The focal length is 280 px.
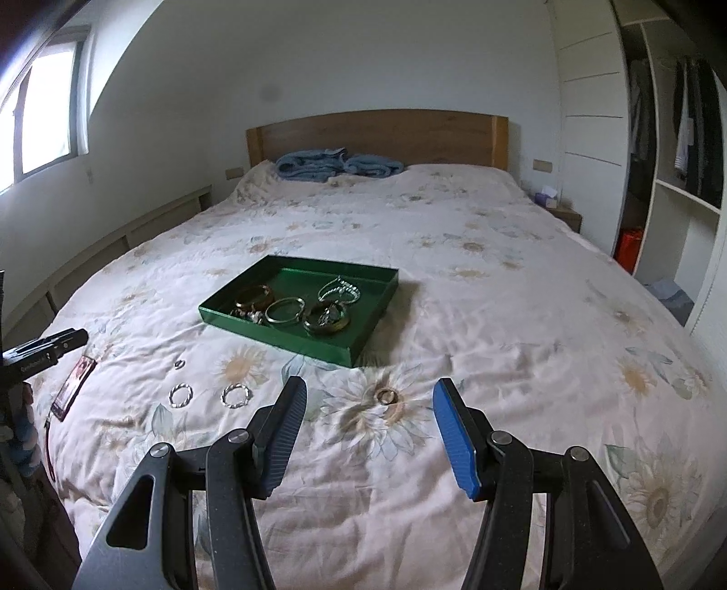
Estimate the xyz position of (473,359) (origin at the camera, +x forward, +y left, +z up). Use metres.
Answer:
(0.339, -0.133, -0.064)

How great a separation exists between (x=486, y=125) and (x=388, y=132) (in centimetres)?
67.5

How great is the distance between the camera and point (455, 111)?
4.729ft

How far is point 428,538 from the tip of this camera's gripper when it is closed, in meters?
0.165

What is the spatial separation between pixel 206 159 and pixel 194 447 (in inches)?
93.49

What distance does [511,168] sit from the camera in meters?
1.654

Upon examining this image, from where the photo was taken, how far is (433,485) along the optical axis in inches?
8.43

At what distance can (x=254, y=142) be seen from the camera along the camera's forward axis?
1.658m

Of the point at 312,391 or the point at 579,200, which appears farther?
the point at 579,200

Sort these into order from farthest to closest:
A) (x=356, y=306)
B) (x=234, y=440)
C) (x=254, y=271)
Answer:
1. (x=254, y=271)
2. (x=356, y=306)
3. (x=234, y=440)

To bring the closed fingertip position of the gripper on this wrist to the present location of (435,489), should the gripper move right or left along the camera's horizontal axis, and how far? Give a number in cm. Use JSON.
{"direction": "right", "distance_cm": 5.8}

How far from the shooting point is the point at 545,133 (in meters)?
1.439

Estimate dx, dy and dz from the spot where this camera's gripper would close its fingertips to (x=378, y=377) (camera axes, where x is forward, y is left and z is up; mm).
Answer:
(200, -9, -46)

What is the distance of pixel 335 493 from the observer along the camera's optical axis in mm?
213

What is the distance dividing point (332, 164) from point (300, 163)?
0.640 ft

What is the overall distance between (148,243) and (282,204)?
2.115 ft

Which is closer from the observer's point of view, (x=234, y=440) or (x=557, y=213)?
(x=234, y=440)

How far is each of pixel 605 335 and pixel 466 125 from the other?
1711mm

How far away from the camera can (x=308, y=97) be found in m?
1.510

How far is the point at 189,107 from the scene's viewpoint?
140.7 centimetres

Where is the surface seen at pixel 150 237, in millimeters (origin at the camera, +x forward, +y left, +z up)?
(1359, 1425, 469)

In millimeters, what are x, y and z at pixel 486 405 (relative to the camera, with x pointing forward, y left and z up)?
(277, -128, -105)

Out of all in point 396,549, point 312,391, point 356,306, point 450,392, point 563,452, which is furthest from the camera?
point 356,306

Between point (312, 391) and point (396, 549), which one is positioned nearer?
point (396, 549)

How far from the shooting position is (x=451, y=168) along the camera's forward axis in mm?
1417

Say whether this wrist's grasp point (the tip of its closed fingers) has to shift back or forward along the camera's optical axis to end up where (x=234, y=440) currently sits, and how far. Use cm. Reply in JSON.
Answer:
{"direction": "back", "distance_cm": 5.9}

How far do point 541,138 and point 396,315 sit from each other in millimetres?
2027
